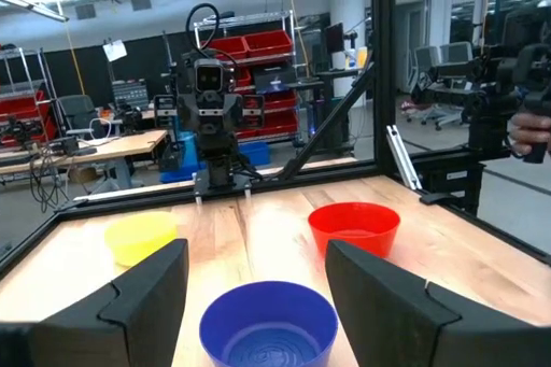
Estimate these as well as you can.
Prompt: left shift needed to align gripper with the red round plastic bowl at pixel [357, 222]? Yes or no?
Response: no

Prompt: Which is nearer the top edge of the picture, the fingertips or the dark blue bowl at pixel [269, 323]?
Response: the fingertips

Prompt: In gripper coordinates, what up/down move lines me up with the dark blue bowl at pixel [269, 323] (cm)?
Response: down 18.6 centimeters

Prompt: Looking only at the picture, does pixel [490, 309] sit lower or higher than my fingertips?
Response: lower

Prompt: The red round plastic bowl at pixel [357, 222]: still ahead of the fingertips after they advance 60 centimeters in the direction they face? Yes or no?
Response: no

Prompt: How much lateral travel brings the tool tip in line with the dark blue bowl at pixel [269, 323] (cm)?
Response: right 3.2 centimeters

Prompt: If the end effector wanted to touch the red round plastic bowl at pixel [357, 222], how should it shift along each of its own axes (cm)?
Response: right 18.2 centimeters, down 15.7 centimeters, forward 37.8 centimeters

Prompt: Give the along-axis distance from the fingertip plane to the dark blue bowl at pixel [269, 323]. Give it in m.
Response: approx. 0.192 meters

